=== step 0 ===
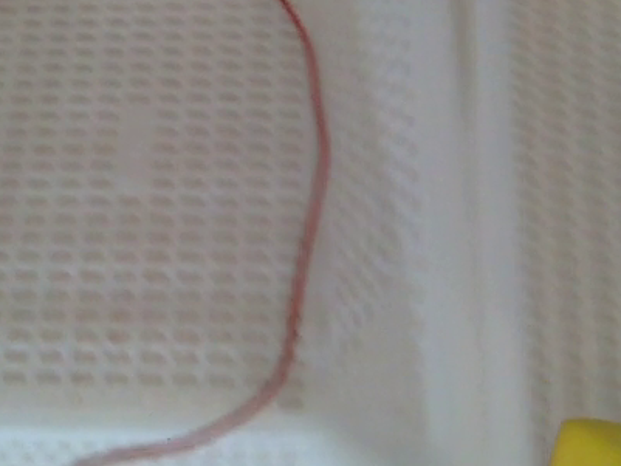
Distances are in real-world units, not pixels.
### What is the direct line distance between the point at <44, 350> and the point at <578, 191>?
approx. 26.7 centimeters

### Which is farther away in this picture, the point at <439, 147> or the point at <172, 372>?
the point at <172, 372>

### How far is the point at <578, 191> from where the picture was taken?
approx. 30.8 centimeters

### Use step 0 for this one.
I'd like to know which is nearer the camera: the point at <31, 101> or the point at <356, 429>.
the point at <356, 429>

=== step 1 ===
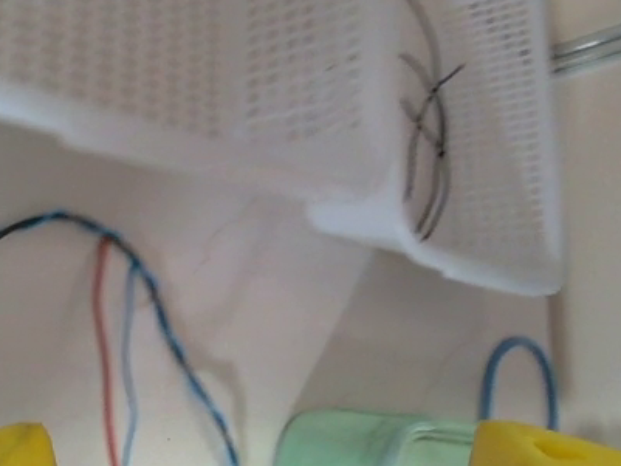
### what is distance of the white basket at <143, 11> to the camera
approx. 35.8 centimeters

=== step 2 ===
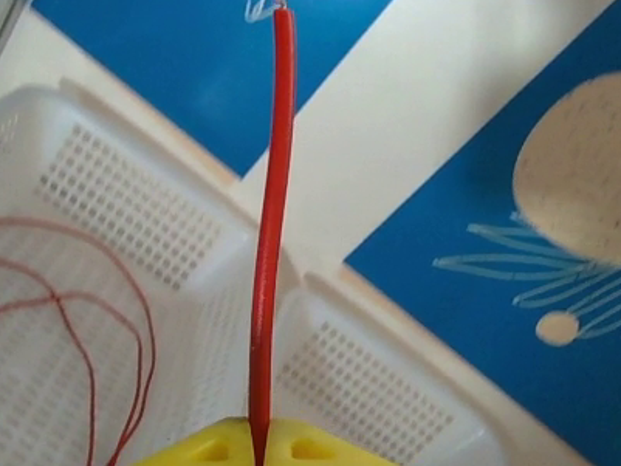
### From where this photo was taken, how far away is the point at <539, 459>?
approx. 65.7 centimeters

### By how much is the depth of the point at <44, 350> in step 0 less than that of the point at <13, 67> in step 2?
28.5 centimeters

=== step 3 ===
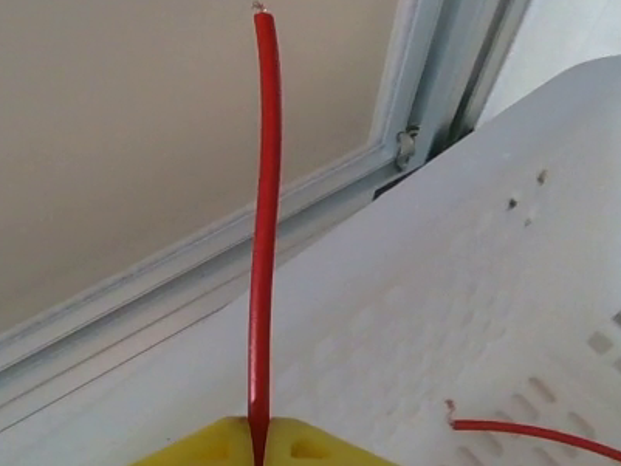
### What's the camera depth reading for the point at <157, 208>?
approx. 25.6 centimeters

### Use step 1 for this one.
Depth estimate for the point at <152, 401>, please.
approx. 33.6 centimeters

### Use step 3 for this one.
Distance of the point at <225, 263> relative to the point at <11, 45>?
approx. 14.2 centimeters

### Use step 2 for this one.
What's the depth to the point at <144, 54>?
approx. 53.2 centimeters

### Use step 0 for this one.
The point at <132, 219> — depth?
approx. 29.3 centimeters

